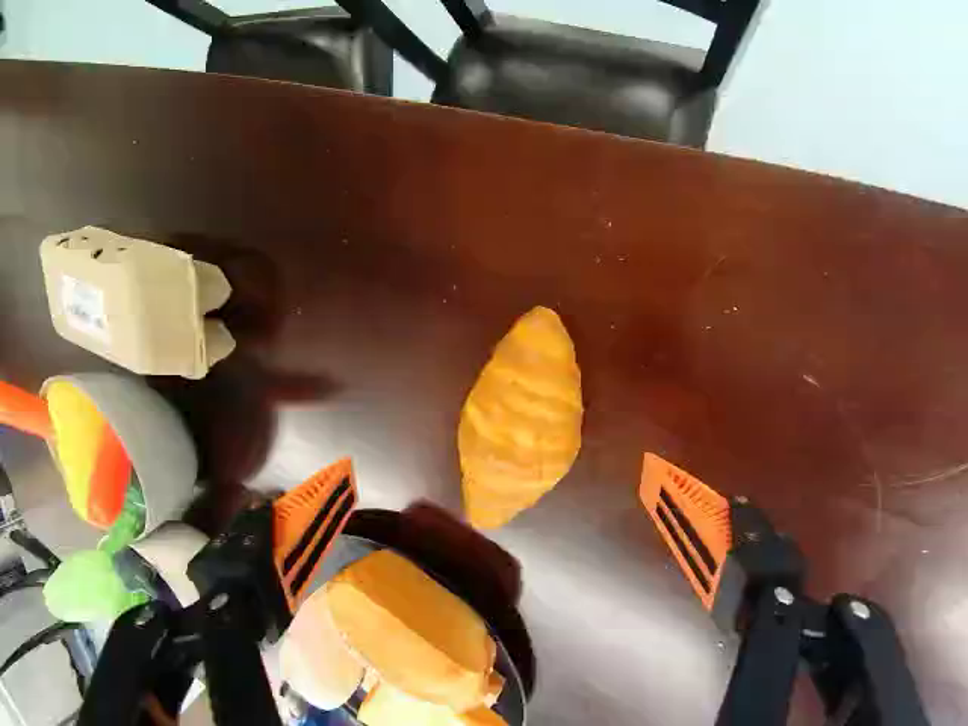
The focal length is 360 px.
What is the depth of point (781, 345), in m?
0.17
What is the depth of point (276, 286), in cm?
27.5
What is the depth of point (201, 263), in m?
0.27
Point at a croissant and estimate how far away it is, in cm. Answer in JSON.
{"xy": [522, 416], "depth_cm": 18.6}
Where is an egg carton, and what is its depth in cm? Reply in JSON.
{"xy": [138, 303], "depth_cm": 24.0}
